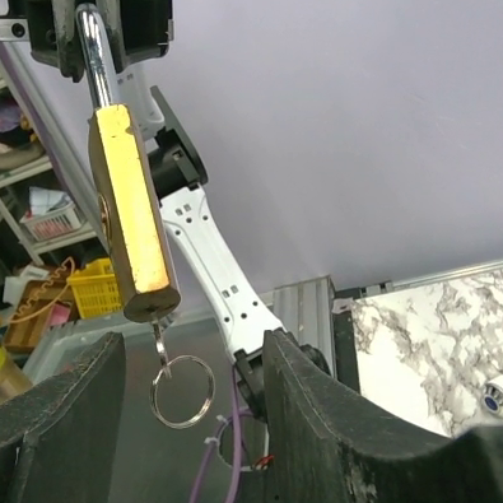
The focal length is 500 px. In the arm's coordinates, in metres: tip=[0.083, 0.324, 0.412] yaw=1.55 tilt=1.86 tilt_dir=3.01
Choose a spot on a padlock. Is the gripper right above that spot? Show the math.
Padlock: at (127, 209)
Going straight down, the gripper lands at: (194, 342)
Gap right in the picture ≈ 0.001 m
Gap up in the picture ≈ -0.003 m
Picture right, in the arm's axes = (cos(yaw), sin(yaw)) = (cos(1.55), sin(1.55)) = (0.021, 1.000)
Picture up, in the arm's axes = (-sin(yaw), cos(yaw)) = (-1.000, 0.021)
Move = gap right · picture right + gap up · picture up = 0.001 · (0.021, 1.000) + (-0.003) · (-1.000, 0.021) = (0.003, 0.001) m
Goal = tip + move = (0.083, 0.324) + (0.003, 0.001) = (0.086, 0.325) m
Length of the move = √(0.003² + 0.001²) = 0.003 m
Lined up (within 0.02 m)? 0.003 < 0.02, so yes
